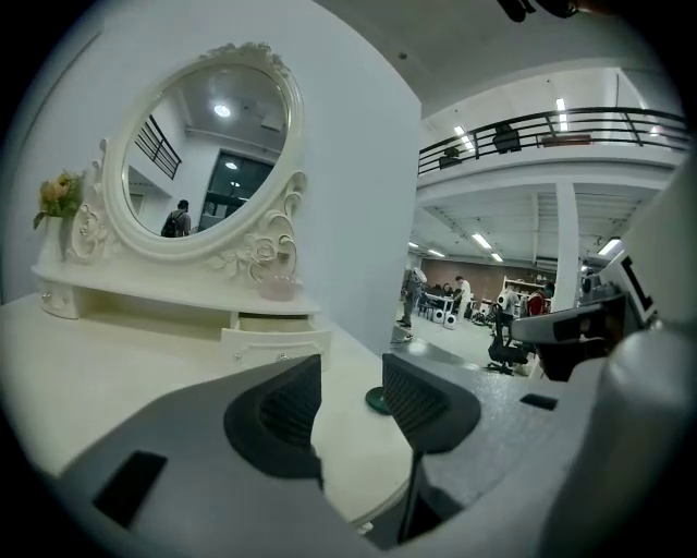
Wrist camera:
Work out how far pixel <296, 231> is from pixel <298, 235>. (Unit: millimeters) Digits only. 14
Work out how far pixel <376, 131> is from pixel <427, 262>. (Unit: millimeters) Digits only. 5418
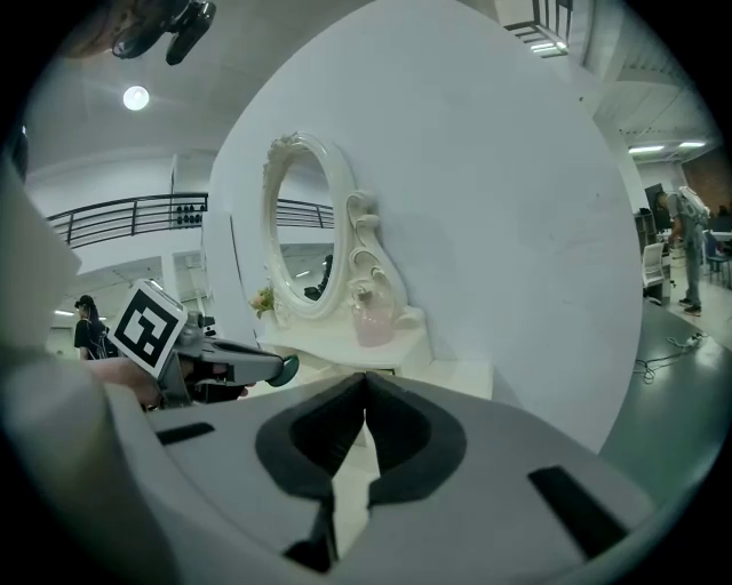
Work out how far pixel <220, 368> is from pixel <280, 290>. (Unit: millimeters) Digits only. 587
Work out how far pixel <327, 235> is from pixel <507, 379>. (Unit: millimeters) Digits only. 606
